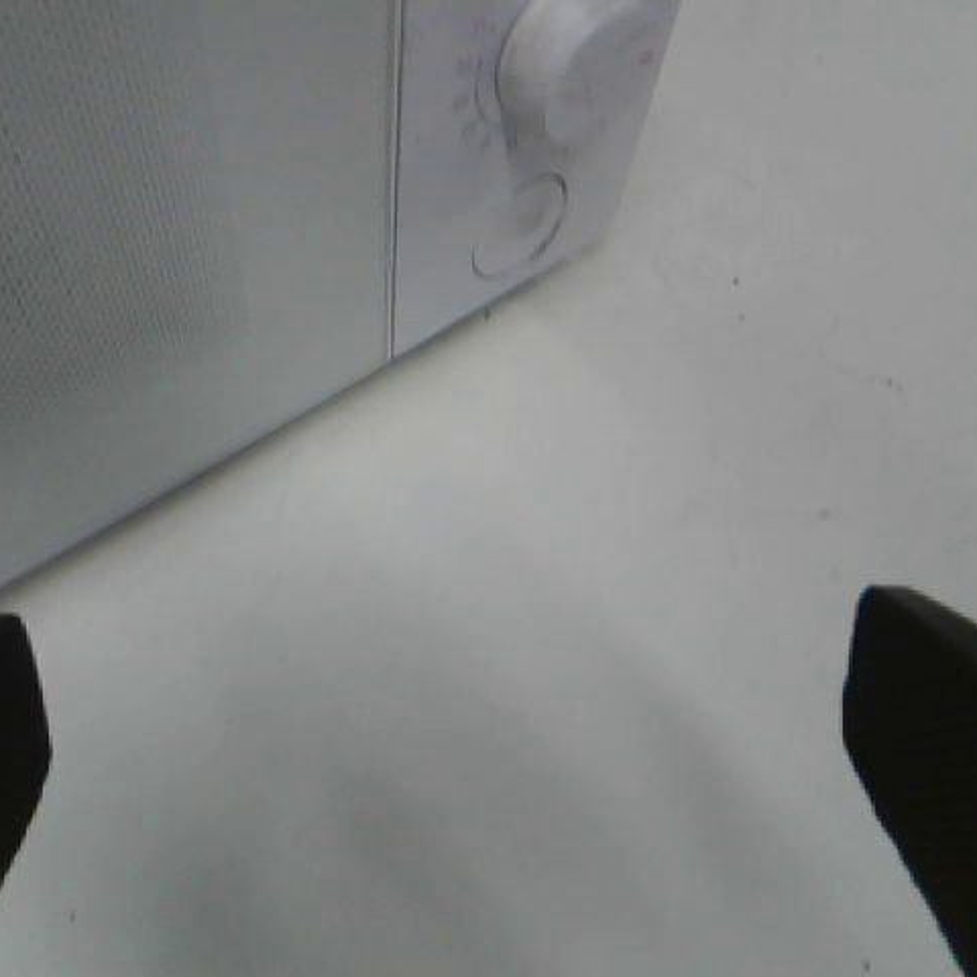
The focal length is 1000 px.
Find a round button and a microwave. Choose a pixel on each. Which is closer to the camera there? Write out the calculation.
Round button: pixel (522, 228), depth ≈ 29.7 cm
Microwave: pixel (196, 178), depth ≈ 20.6 cm
Compare the depths: 20.6 < 29.7
Closer: microwave
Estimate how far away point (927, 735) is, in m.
0.105
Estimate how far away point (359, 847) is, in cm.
24.2
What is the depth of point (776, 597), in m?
0.283
